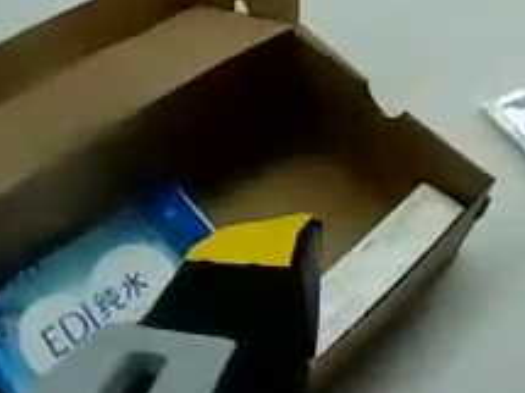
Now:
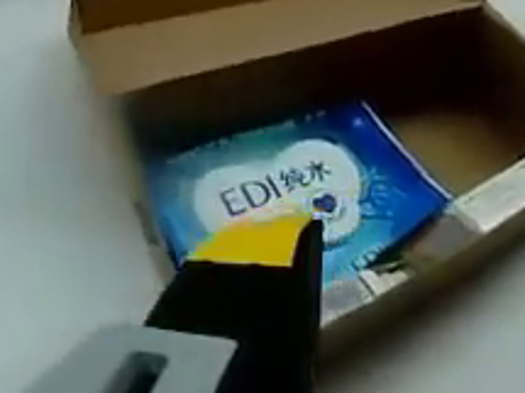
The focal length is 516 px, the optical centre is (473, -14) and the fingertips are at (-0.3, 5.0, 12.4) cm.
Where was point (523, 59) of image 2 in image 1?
[354, 92]
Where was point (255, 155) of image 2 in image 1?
[68, 278]
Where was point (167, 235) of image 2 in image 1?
out of view
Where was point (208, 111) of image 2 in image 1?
[11, 240]
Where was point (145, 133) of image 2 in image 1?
out of view
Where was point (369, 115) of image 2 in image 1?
[183, 201]
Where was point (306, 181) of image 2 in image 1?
[122, 302]
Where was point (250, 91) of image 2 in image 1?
[52, 202]
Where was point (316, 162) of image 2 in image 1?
[131, 274]
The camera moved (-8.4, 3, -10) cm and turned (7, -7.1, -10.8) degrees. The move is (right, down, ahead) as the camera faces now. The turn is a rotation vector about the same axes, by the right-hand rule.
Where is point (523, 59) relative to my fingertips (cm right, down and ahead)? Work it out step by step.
Same point in image 1: (354, 92)
Lens distortion: small
Without the rotation = (354, 92) rotated by (-7, 7.1, 10.8) degrees = (393, 137)
Shift in x = 393 - 523 = -130 px
Pixels from centre = 393 - 473 = -80 px
Depth = (focal length · move right - pixels from centre · move ahead) / shift = (516 · (-8.4) - (-80) · (-10)) / (-130) = (-4334.4 - 800) / (-130) = -5134.4 / (-130) = 39.5 cm
Right of the camera = (x - centre x) · depth / focal length = (523 - 473) · 39.5 / 516 = 3.8 cm
Down from the camera = (y - centre y) · depth / focal length = (59 - (-14)) · 39.5 / 516 = 5.6 cm
From the fingertips = (right, down, depth) - fingertips = (3.8, 5.6, 39.5) - (-0.3, 5.0, 12.4) = (4.1, 0.6, 27.1) cm
If I closed now, would that point be between the fingertips? no
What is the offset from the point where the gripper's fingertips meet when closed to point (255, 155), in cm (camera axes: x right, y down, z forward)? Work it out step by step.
Same point in image 1: (68, 278)
Lens distortion: too large to triangulate
Estimated depth ≈ 28.7 cm
Right of the camera ≈ -13.5 cm
Down from the camera ≈ 10.4 cm
From the fingertips = (right, down, depth) - fingertips = (-13.5, 10.4, 28.7) - (-0.3, 5.0, 12.4) = (-13.2, 5.4, 16.3) cm
If I closed now, would that point be between the fingertips? no
